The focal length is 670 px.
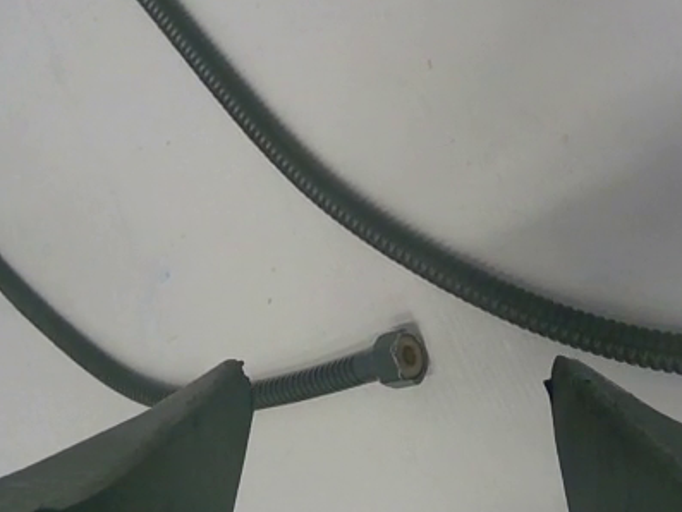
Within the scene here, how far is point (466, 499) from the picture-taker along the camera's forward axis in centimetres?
27.3

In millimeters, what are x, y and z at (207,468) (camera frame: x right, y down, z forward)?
(-23, 37, 117)

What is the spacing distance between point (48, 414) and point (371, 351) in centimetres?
31.2

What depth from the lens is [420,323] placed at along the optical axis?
275mm

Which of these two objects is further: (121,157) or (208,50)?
(121,157)

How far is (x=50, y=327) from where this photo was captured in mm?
447

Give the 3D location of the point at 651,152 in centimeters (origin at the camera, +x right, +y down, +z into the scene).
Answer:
(10.0, -3.4, 20.8)

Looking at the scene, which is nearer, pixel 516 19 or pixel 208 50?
pixel 516 19

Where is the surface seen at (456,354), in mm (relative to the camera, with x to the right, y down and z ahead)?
(47, 40, 266)

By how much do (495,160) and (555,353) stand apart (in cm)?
7.4

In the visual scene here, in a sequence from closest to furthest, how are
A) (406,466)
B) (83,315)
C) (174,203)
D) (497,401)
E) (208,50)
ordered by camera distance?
(497,401) → (406,466) → (208,50) → (174,203) → (83,315)

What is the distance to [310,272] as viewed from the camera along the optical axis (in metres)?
0.308

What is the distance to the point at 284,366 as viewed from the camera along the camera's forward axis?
32.9 cm

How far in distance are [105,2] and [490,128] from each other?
236mm

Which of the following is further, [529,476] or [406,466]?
[406,466]

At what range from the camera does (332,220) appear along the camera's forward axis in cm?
29.5

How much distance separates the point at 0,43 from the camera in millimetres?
444

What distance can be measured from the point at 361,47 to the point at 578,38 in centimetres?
8.9

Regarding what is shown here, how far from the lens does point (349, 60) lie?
0.278 m

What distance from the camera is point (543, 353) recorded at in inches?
9.51

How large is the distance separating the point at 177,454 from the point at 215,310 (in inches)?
10.00

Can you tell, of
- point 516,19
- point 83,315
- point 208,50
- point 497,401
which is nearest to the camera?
point 516,19

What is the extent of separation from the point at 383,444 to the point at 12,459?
1.225 ft
